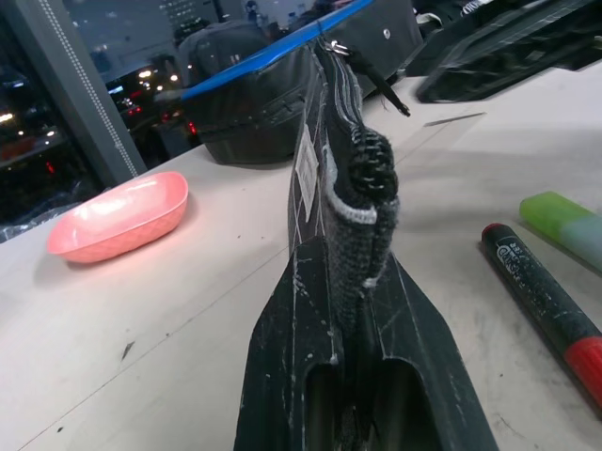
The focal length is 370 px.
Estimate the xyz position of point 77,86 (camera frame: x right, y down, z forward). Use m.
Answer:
(-0.439, -0.282, 0.727)

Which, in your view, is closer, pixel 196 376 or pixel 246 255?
pixel 196 376

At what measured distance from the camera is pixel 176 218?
1.216ft

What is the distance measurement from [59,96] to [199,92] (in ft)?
1.531

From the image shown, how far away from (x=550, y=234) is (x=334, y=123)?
0.656ft

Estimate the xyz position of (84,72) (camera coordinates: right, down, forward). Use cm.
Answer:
(-42.3, -30.7, 72.1)

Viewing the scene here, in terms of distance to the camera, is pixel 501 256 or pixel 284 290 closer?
pixel 284 290

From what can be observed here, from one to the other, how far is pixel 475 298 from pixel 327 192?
0.163 meters

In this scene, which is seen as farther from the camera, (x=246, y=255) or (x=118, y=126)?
(x=118, y=126)

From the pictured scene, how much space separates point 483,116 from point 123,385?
0.418 m

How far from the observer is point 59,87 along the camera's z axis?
2.373ft

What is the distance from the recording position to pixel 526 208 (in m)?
0.234

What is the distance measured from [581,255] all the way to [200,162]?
494mm

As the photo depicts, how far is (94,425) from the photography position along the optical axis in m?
0.189

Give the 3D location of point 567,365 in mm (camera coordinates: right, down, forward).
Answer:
(108, 55, 149)

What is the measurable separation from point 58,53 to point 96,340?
684 mm

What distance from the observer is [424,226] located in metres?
0.259

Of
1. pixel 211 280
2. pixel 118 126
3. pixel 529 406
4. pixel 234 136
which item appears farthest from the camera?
pixel 118 126

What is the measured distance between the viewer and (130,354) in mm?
230

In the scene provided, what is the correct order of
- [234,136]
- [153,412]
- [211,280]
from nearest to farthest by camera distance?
1. [153,412]
2. [211,280]
3. [234,136]

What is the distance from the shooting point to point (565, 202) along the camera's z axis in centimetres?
21.9

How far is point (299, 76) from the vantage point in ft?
1.352

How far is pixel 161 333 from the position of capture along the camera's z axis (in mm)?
242
